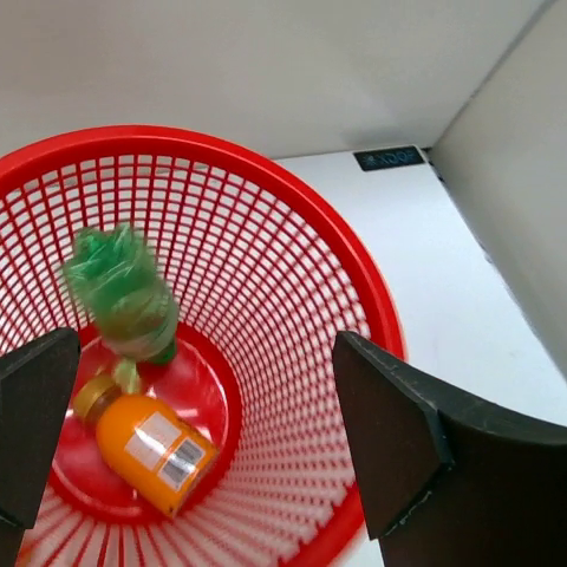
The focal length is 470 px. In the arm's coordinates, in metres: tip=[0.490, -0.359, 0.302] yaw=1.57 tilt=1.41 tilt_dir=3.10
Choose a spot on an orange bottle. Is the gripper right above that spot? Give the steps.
Orange bottle: at (156, 451)
Spot straight below the gripper: (137, 455)
Error right in the image ≈ 0.014 m
Error up in the image ≈ 0.003 m
Image right, in the arm's axes = (cos(yaw), sin(yaw)) = (cos(1.57), sin(1.57)) = (0.001, 1.000)
Image up, in the arm's axes = (-sin(yaw), cos(yaw)) = (-1.000, 0.001)
Move = error right * image right + error up * image up = 0.014 * (0.001, 1.000) + 0.003 * (-1.000, 0.001) = (-0.003, 0.014) m
Goal = tip + move = (0.490, -0.359) + (-0.003, 0.014) = (0.487, -0.345) m
Length of the move = sqrt((-0.003)^2 + 0.014^2) = 0.014 m
Lined up (within 0.02 m)? 0.014 < 0.02, so yes
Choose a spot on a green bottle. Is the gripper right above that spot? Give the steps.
Green bottle: at (109, 272)
Spot straight below the gripper: (137, 455)
Error right in the image ≈ -0.035 m
Error up in the image ≈ 0.100 m
Image right, in the arm's axes = (cos(yaw), sin(yaw)) = (cos(1.57), sin(1.57)) = (0.001, 1.000)
Image up, in the arm's axes = (-sin(yaw), cos(yaw)) = (-1.000, 0.001)
Move = error right * image right + error up * image up = -0.035 * (0.001, 1.000) + 0.100 * (-1.000, 0.001) = (-0.100, -0.035) m
Goal = tip + move = (0.490, -0.359) + (-0.100, -0.035) = (0.390, -0.394) m
Length of the move = sqrt((-0.100)^2 + (-0.035)^2) = 0.106 m
Lined up (within 0.02 m)? 0.106 >= 0.02, so no
